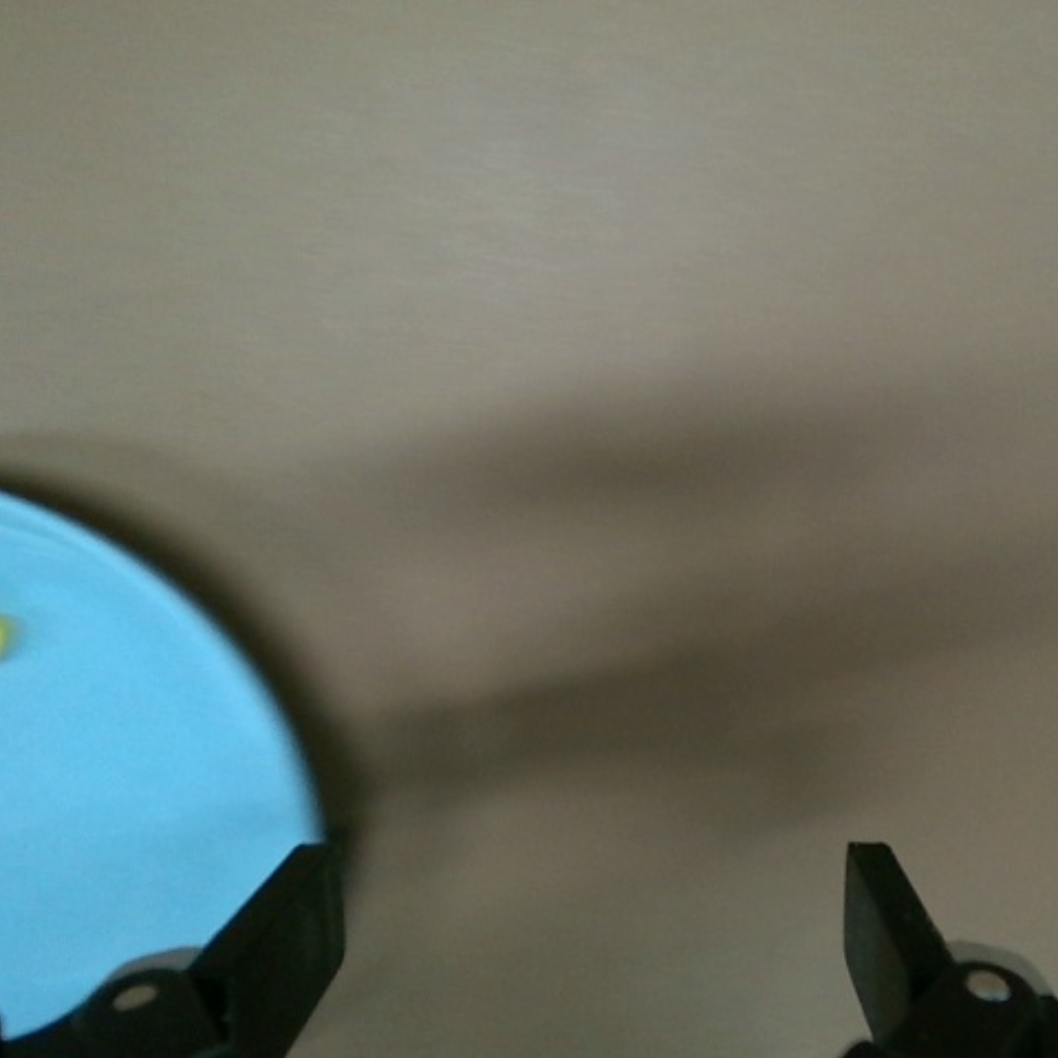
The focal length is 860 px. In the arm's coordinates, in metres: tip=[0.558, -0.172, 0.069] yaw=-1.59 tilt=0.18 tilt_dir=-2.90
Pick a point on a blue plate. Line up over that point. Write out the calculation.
Blue plate: at (93, 772)
Spot straight below the gripper: (600, 691)
Gap right in the image ≈ -0.137 m
Gap up in the image ≈ -0.016 m
Image right, in the arm's axes = (cos(yaw), sin(yaw)) = (cos(-1.59), sin(-1.59)) = (-0.019, -1.000)
Image up, in the arm's axes = (-sin(yaw), cos(yaw)) = (1.000, -0.019)
Move = gap right × image right + gap up × image up = -0.137 × (-0.019, -1.000) + (-0.016) × (1.000, -0.019) = (-0.013, 0.137) m
New position = tip + move = (0.558, -0.172) + (-0.013, 0.137) = (0.545, -0.035) m
Length of the move = √((-0.013)² + 0.137²) = 0.138 m
Lined up to begin with (within 0.02 m)? 0.138 ≥ 0.02, so no
